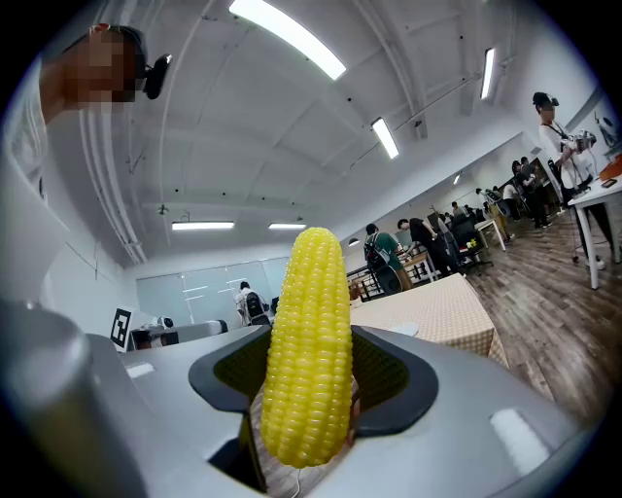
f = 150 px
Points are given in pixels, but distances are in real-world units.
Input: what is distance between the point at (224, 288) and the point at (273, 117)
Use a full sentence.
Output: The direct distance between the point at (224, 288) and the point at (273, 117) works out to 11.6 ft.
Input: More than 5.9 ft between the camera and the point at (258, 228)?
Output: Yes
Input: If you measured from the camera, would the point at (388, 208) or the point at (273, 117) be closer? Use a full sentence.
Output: The point at (388, 208) and the point at (273, 117) differ in depth, and the closer of them is the point at (273, 117).
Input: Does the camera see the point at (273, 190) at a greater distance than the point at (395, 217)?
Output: No
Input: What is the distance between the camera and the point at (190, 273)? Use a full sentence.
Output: The z-distance from the camera to the point at (190, 273) is 9.0 ft.
